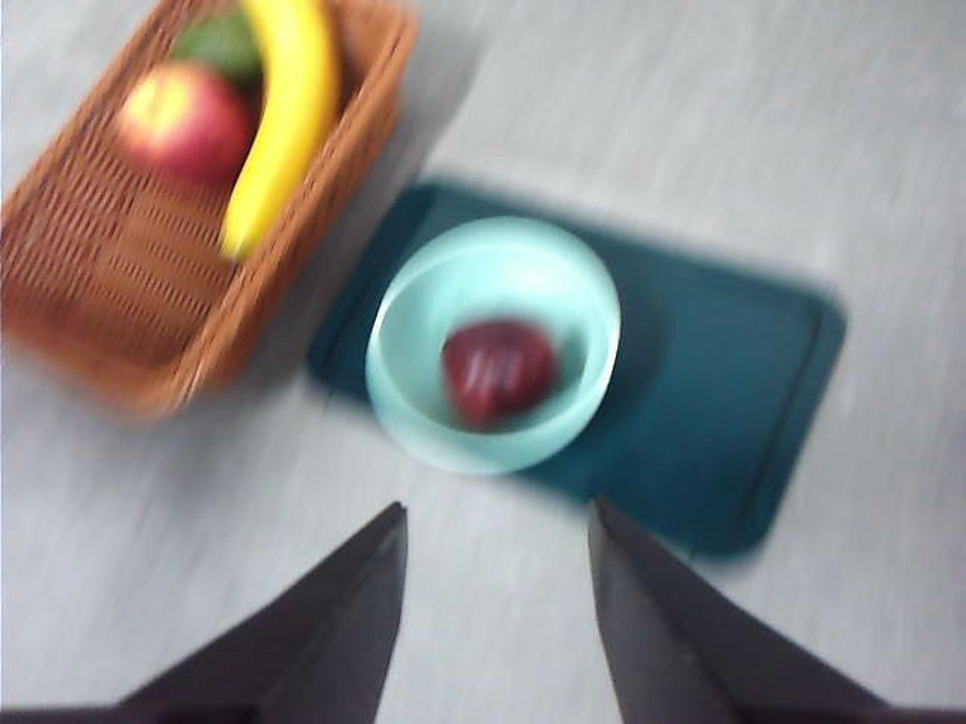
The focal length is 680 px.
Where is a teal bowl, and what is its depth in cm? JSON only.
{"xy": [529, 270], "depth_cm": 36.0}
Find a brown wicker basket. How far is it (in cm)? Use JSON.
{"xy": [123, 293], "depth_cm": 43.8}
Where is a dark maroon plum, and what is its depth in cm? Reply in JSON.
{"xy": [498, 361], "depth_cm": 31.4}
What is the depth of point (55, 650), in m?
0.374
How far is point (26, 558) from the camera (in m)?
0.397
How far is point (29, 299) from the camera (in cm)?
42.4
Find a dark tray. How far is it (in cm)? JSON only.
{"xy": [726, 355], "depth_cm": 35.4}
